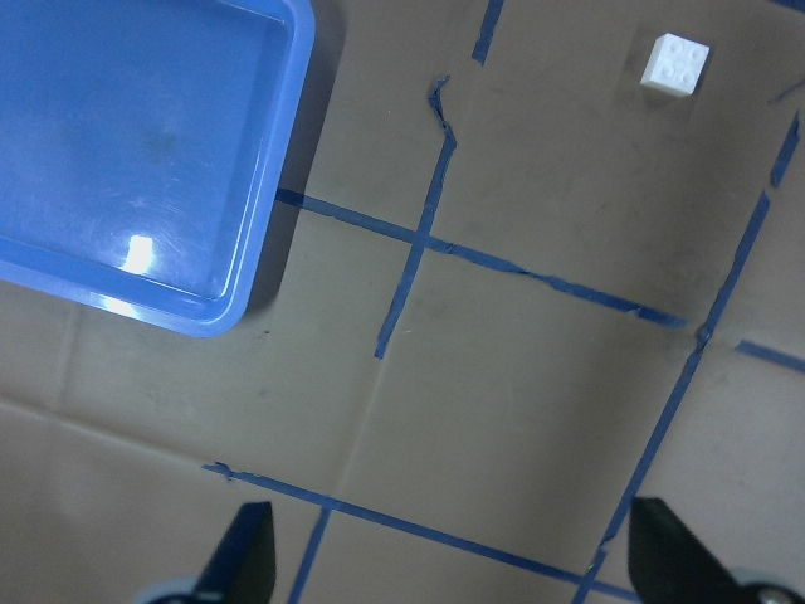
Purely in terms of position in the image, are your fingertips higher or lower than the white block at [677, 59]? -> In the image, the fingertips appear lower than the white block at [677, 59].
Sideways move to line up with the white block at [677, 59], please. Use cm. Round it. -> Should be 17 centimeters right.
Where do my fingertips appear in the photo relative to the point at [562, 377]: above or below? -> The fingertips appear below the point at [562, 377] in the photo.
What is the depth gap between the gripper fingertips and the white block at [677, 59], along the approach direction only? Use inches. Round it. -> 10 inches forward.
